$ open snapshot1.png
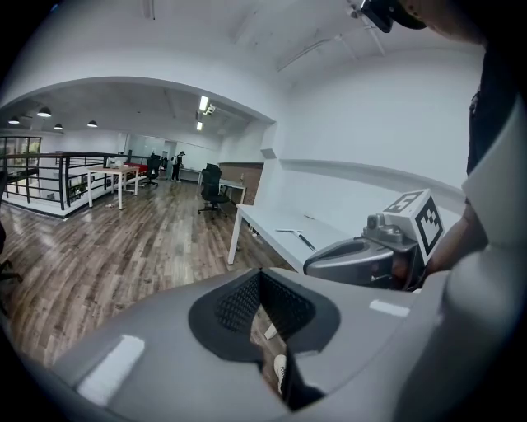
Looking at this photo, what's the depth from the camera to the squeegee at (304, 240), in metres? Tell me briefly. The depth is 0.75 m.
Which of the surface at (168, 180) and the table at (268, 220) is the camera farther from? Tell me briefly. The surface at (168, 180).
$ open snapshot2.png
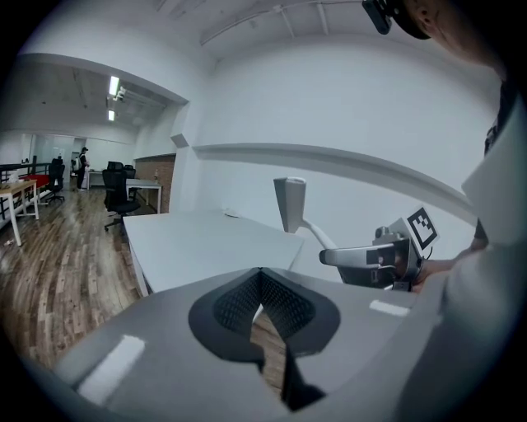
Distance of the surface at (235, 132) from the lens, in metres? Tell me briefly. It's about 1.17 m away.
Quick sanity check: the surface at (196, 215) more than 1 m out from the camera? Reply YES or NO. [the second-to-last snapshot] YES.
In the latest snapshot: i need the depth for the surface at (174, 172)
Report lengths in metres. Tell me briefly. I'd estimate 1.72 m.
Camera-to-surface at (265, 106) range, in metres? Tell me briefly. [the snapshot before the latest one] About 1.78 m from the camera.
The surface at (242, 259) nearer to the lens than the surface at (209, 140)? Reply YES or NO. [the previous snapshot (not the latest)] YES.
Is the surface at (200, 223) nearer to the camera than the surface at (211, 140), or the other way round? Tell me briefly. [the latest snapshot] The nearer one is the surface at (200, 223).
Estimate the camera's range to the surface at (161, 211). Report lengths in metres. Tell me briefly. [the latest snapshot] About 2.50 m.
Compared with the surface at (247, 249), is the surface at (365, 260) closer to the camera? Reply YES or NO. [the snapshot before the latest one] YES.
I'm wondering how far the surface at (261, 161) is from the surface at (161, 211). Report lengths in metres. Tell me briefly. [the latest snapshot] They're about 2.74 m apart.
